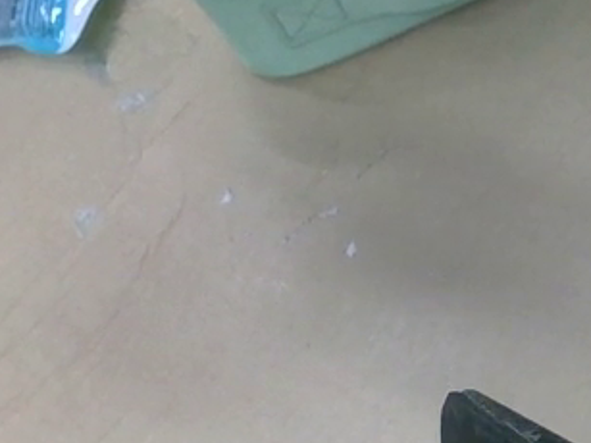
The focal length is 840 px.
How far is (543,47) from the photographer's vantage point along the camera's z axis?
38.5 cm

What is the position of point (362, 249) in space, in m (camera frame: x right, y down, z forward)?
(0.029, 0.013, 0.383)

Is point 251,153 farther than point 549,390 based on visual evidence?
Yes

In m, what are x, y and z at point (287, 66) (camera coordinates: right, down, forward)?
(-0.005, -0.073, 0.413)

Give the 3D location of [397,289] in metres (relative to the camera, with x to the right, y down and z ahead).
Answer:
(0.043, 0.030, 0.371)

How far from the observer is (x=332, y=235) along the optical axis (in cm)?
39.0

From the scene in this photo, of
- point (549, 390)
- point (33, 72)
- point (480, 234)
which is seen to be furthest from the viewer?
point (33, 72)

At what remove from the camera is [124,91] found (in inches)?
18.19

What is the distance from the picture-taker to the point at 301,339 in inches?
14.91

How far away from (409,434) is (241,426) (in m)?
0.077

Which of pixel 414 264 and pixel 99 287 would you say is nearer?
pixel 414 264

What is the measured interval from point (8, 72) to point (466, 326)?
1.030 ft

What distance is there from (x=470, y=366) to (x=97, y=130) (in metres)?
0.240

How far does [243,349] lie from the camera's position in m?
0.388

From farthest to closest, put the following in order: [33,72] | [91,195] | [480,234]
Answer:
[33,72], [91,195], [480,234]

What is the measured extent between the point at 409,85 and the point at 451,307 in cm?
10.7

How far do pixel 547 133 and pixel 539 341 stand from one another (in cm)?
8.9

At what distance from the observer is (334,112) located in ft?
1.347

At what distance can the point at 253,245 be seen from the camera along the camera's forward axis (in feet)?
1.322

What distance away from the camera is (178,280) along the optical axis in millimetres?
412

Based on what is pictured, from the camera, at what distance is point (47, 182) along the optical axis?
463mm

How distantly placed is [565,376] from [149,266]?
203mm

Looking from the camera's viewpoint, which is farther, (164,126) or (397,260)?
(164,126)
